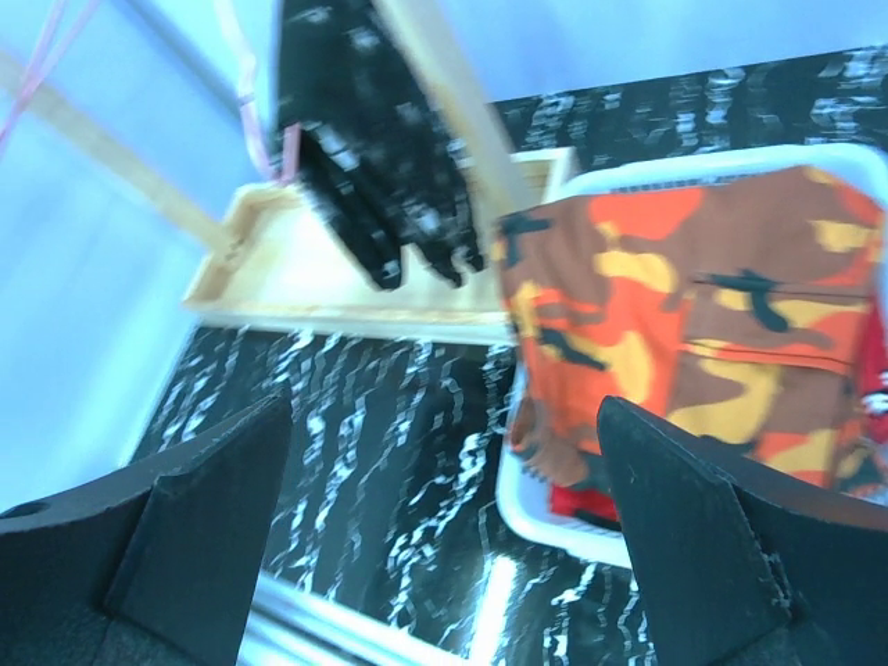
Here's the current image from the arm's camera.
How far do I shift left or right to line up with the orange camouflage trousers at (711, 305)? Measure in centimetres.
Right by 19.9 centimetres.

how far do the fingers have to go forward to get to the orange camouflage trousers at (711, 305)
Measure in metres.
Roughly 0.198 metres.

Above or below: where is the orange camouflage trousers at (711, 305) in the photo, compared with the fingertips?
Above.

